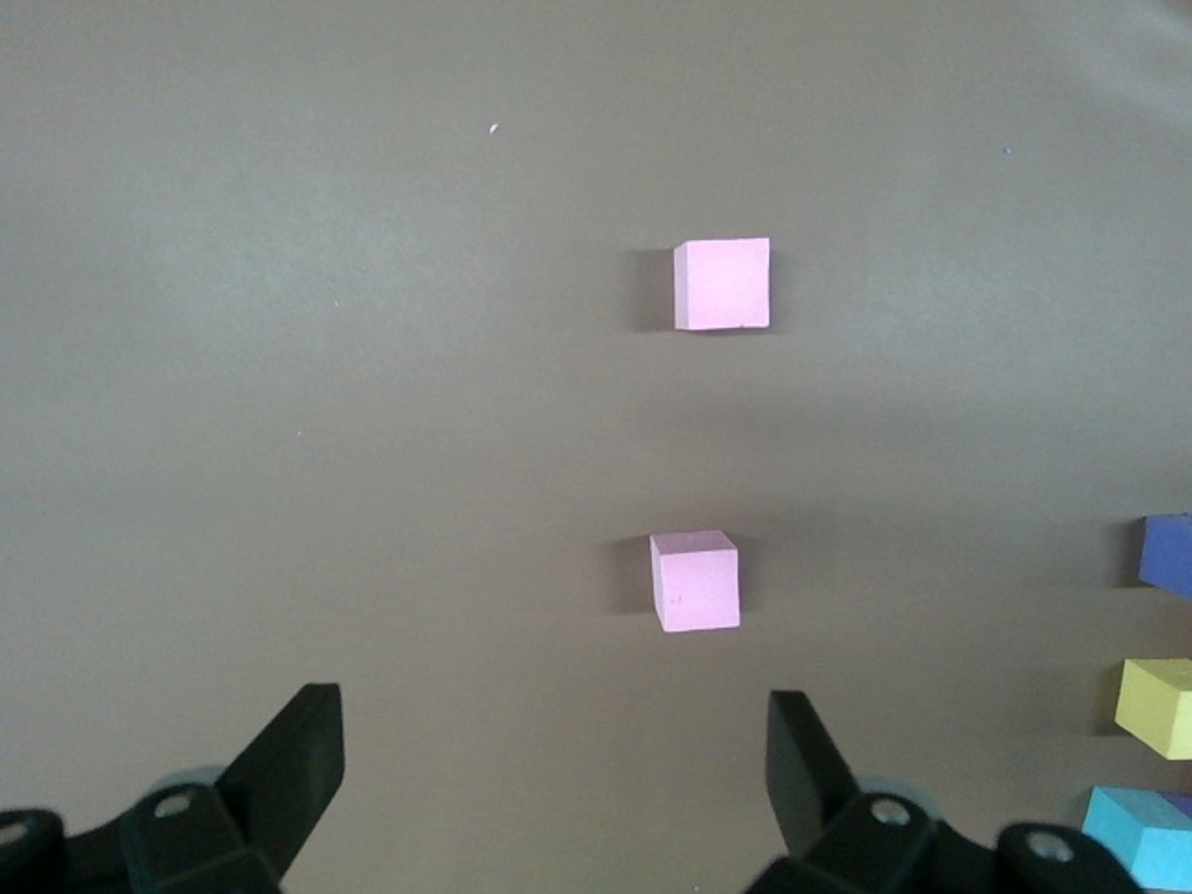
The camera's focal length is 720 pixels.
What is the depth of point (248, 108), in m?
0.53
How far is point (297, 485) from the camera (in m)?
0.58
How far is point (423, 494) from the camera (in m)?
0.59
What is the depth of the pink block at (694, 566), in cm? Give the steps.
Actual span ≈ 7.5 cm
Endpoints: (692, 534), (698, 628)
Apparent span = √((698 − 692)² + (628 − 534)²) = 94 px
Distance from the camera = focal length × actual span ÷ apparent span = 720 × 7.5 ÷ 94 = 57.4 cm
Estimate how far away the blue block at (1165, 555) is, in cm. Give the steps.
Actual span ≈ 6.2 cm
Endpoints: (1165, 516), (1165, 589)
Apparent span = 589 − 516 = 73 px
Distance from the camera = focal length × actual span ÷ apparent span = 720 × 6.2 ÷ 73 = 61.2 cm
